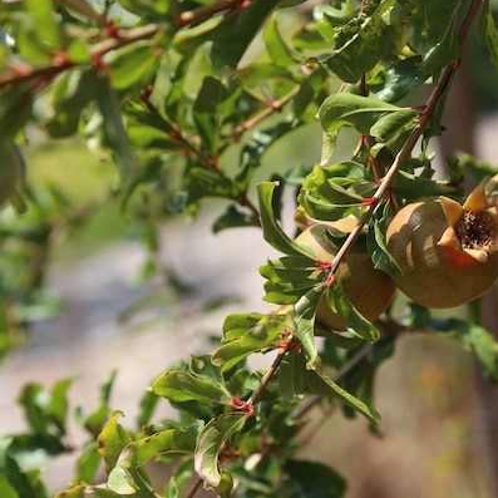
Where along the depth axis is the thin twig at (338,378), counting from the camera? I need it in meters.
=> around 0.762 m
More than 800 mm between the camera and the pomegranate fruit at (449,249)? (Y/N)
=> N
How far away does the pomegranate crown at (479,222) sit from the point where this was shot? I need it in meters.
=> around 0.588 m
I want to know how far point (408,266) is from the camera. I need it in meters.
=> around 0.582 m
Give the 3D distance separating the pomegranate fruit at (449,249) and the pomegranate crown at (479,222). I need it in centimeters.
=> around 2.4 cm
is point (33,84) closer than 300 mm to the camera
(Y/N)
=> N
